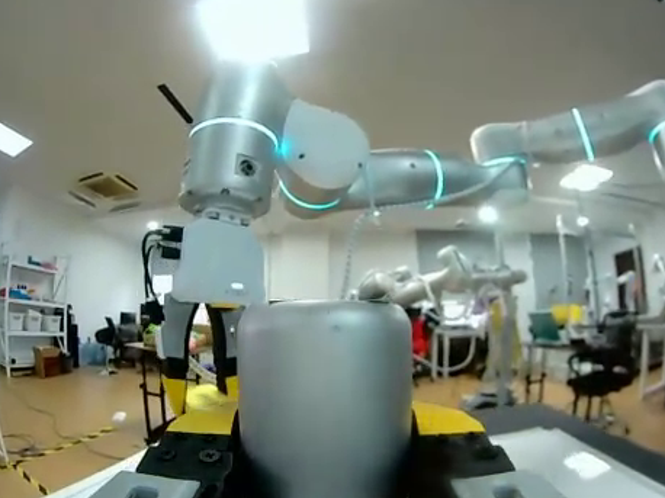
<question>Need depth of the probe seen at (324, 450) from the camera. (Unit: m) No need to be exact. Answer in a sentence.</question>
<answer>Seen from the camera, the probe seen at (324, 450) lies at a depth of 0.06 m.</answer>
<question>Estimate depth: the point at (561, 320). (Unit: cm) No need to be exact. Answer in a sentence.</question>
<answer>The distance between the lens and the point at (561, 320) is 352 cm.</answer>
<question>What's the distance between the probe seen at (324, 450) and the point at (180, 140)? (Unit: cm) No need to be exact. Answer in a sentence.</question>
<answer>Measured in 3D, the distance from the probe seen at (324, 450) to the point at (180, 140) is 316 cm.</answer>
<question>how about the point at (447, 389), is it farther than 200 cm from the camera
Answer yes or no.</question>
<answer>Yes.</answer>
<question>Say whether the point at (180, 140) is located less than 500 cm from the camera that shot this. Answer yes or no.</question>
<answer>Yes.</answer>
